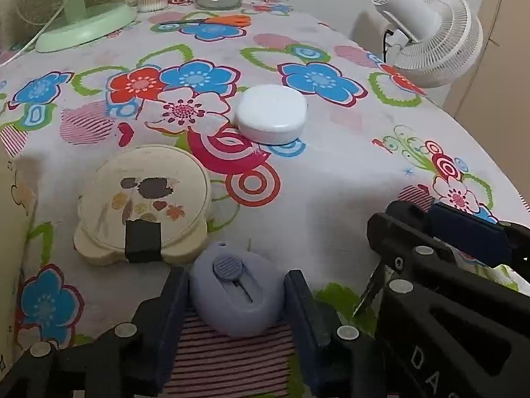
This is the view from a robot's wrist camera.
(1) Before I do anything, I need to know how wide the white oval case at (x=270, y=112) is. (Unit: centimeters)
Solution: About 4.6 centimeters
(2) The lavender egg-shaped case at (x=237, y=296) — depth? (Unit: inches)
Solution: About 4.5 inches
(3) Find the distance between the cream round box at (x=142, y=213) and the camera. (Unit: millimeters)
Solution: About 140 millimeters
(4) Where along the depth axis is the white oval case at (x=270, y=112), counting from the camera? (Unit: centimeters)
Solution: About 18.0 centimeters
